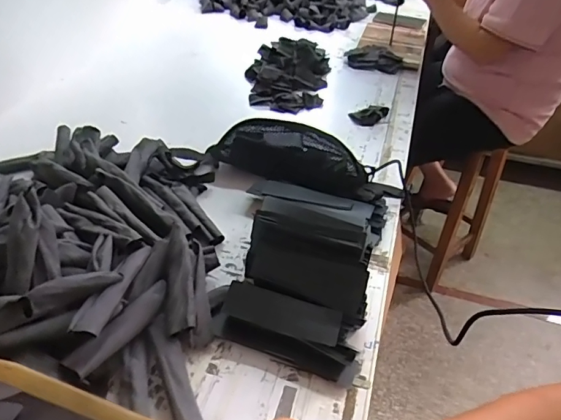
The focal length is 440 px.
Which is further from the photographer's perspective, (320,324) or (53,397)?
(320,324)

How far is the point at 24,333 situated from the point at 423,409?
1179 millimetres

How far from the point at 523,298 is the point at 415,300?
1.469 feet

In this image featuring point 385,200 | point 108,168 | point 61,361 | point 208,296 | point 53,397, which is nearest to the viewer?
point 53,397

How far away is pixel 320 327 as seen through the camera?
0.554 m

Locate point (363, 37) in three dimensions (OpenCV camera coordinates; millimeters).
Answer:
(250, -519, 1335)

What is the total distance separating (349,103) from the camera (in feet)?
3.549

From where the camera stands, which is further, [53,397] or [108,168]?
[108,168]

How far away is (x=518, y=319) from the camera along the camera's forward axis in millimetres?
1569

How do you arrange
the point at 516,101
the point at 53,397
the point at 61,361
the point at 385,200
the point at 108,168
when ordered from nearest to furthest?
1. the point at 53,397
2. the point at 61,361
3. the point at 108,168
4. the point at 385,200
5. the point at 516,101

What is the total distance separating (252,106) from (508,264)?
133.0 centimetres

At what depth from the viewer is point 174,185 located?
762mm

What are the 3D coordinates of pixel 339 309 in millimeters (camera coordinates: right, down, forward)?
(77, 131, 581)

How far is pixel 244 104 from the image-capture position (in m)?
1.048

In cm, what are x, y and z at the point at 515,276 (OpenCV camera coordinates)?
(92.9, 26.3, 176.0)

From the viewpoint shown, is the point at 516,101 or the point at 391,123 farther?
the point at 516,101

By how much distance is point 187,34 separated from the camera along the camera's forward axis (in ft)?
4.181

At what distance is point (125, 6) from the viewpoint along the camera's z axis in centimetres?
121.0

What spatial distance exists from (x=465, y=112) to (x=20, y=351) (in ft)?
3.610

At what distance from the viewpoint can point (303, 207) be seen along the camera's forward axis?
0.675m

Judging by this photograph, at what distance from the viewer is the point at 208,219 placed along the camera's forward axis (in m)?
0.714

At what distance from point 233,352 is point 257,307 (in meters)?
0.067

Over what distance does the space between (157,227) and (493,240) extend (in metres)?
1.594
